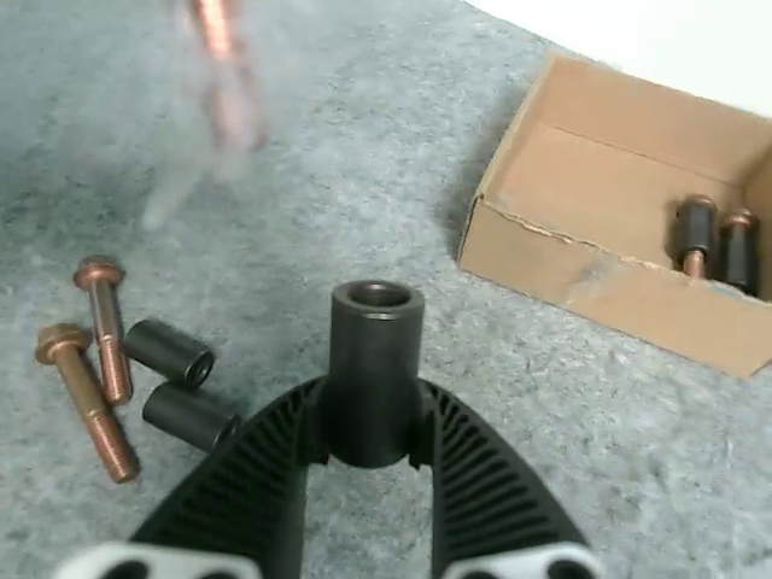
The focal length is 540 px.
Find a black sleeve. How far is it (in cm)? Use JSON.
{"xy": [376, 362], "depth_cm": 9.6}
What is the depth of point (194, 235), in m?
0.282
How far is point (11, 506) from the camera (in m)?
0.196
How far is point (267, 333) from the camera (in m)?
0.250
